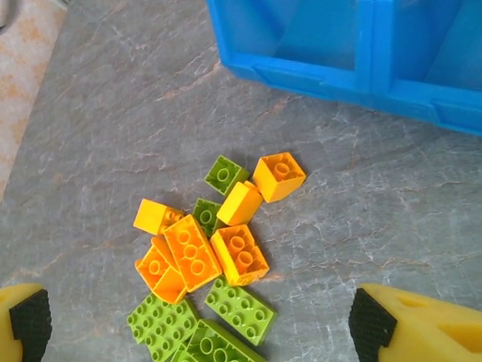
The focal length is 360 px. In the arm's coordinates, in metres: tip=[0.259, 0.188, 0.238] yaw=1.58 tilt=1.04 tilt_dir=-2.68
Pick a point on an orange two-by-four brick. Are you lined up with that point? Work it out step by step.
Orange two-by-four brick: at (197, 263)
Spot straight below the gripper: (387, 319)
Error right in the picture ≈ -0.137 m
Error up in the picture ≈ 0.047 m
Picture right, in the arm's axes = (cos(yaw), sin(yaw)) = (cos(1.58), sin(1.58)) = (-0.009, 1.000)
Picture up, in the arm's axes = (-sin(yaw), cos(yaw)) = (-1.000, -0.009)
Move = error right · picture right + error up · picture up = -0.137 · (-0.009, 1.000) + 0.047 · (-1.000, -0.009) = (-0.046, -0.137) m
Goal = tip + move = (0.259, 0.188) + (-0.046, -0.137) = (0.213, 0.051) m
Distance to move = √((-0.046)² + (-0.137)²) = 0.145 m
Lined up (within 0.02 m)? 0.145 ≥ 0.02, so no
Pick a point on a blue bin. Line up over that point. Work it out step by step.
Blue bin: at (377, 28)
Spot straight below the gripper: (387, 319)
Error right in the picture ≈ 0.049 m (measured parallel to the ground, though from here the point appears left of the landing spot)
Error up in the picture ≈ 0.167 m
Picture right, in the arm's axes = (cos(yaw), sin(yaw)) = (cos(1.58), sin(1.58)) = (-0.009, 1.000)
Picture up, in the arm's axes = (-sin(yaw), cos(yaw)) = (-1.000, -0.009)
Move = error right · picture right + error up · picture up = 0.049 · (-0.009, 1.000) + 0.167 · (-1.000, -0.009) = (-0.167, 0.047) m
Goal = tip + move = (0.259, 0.188) + (-0.167, 0.047) = (0.092, 0.235) m
Distance to move = √((-0.167)² + 0.047²) = 0.173 m
Lined up before moving (within 0.02 m)? 0.173 ≥ 0.02, so no
